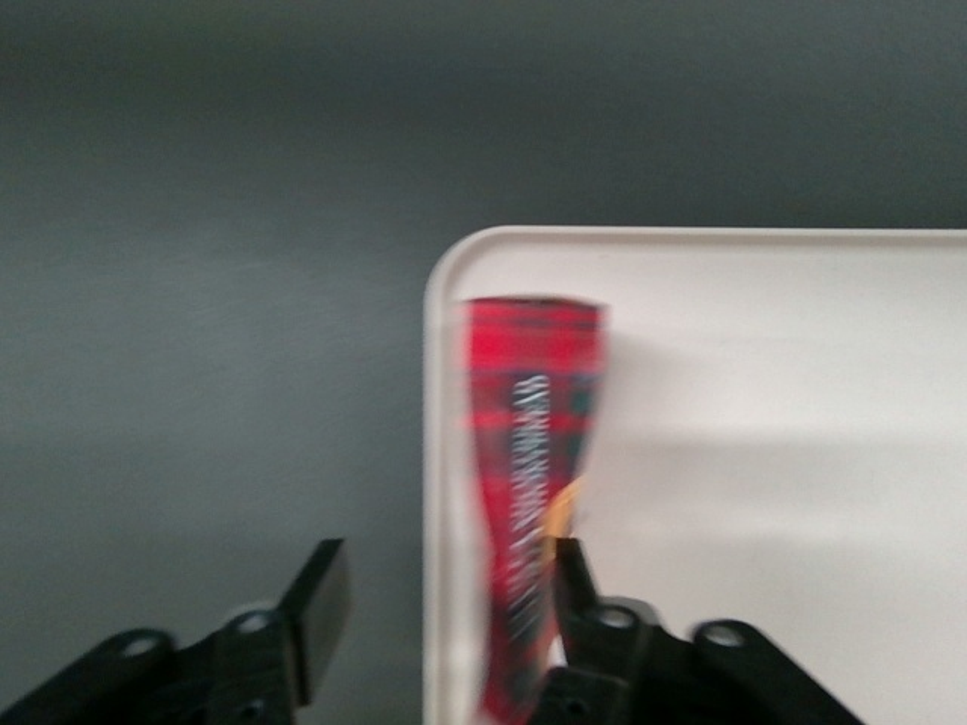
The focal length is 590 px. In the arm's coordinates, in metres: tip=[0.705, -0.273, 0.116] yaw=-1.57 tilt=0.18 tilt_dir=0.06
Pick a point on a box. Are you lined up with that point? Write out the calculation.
Box: pixel (531, 438)
Spot straight below the gripper: (462, 488)
Offset right in the picture ≈ 0.024 m
Offset up in the picture ≈ 0.034 m
Picture right, in the arm's axes = (cos(yaw), sin(yaw)) = (cos(-1.57), sin(-1.57)) = (0.001, -1.000)
Picture up, in the arm's axes = (-sin(yaw), cos(yaw)) = (1.000, 0.001)
Move = offset right · picture right + offset up · picture up = 0.024 · (0.001, -1.000) + 0.034 · (1.000, 0.001) = (0.034, -0.024) m
New position = tip + move = (0.705, -0.273) + (0.034, -0.024) = (0.739, -0.297) m
Length of the move = √(0.034² + (-0.024)²) = 0.042 m
Lined up (within 0.02 m)? 0.042 ≥ 0.02, so no
